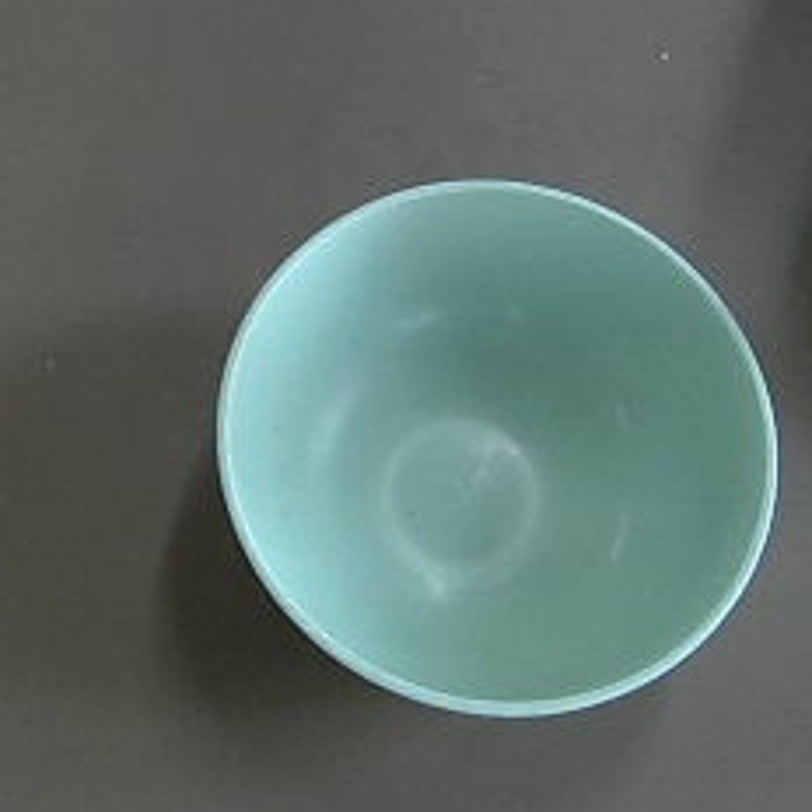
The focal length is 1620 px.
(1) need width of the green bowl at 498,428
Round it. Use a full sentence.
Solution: The true width of the green bowl at 498,428 is 13 cm.
